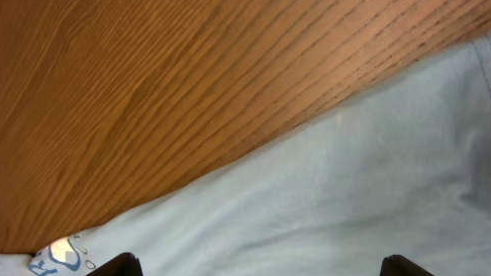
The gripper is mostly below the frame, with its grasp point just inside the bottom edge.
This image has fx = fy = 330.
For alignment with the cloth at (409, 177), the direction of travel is right.
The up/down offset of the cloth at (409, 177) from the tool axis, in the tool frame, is 2.9 cm down.
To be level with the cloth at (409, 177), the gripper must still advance 10.8 cm.
